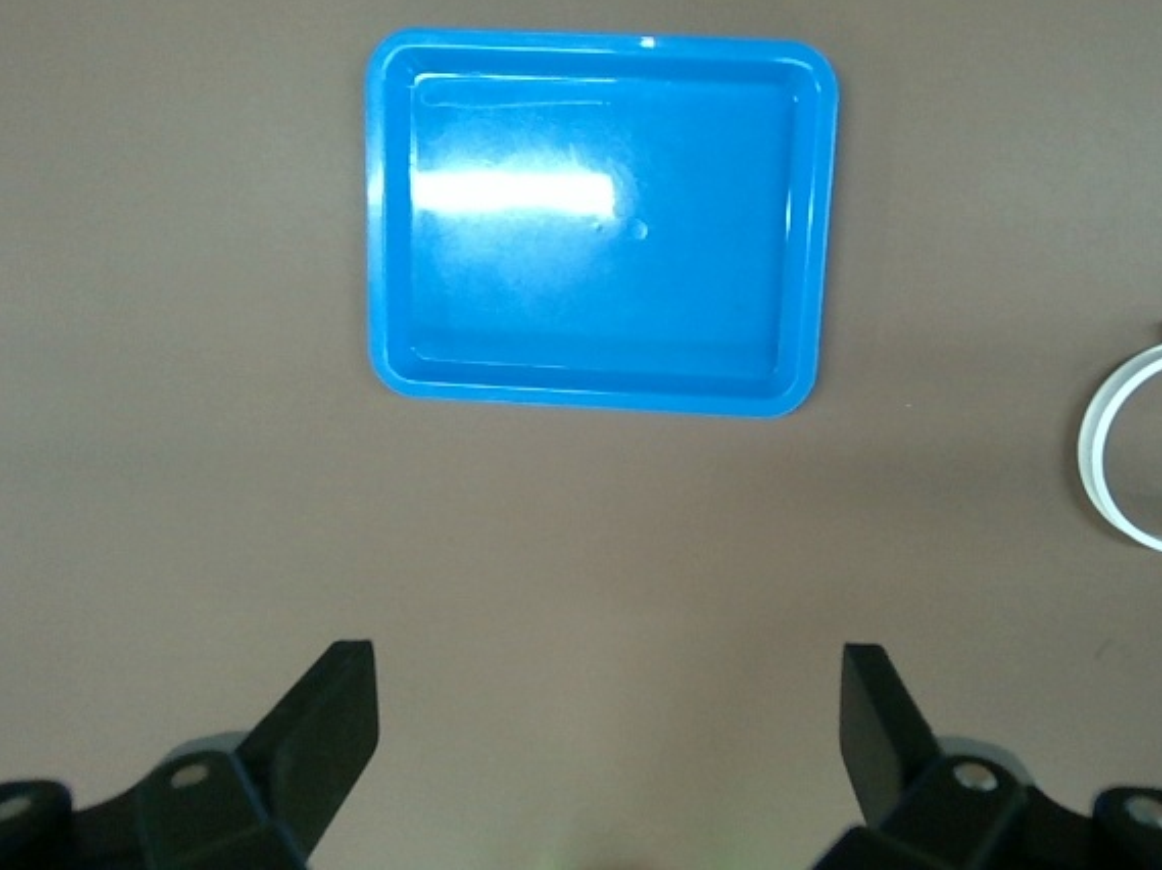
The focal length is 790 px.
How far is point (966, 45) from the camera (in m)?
0.56
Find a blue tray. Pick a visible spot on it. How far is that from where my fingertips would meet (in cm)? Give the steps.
Where the fingertips would meet: at (608, 687), depth ≈ 16.4 cm
Blue tray: at (599, 207), depth ≈ 59.5 cm
Forward = object depth - fingertip depth = 59.5 - 16.4 = 43.1 cm
Right of the fingertips ≈ -3.4 cm
Down from the fingertips ≈ -19.8 cm
Straight-line distance = √(forward² + right² + down²) = √(43.1² + (-3.4)² + (-19.8)²) = 47.6 cm
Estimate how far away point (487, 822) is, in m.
0.69
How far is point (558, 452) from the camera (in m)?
0.63
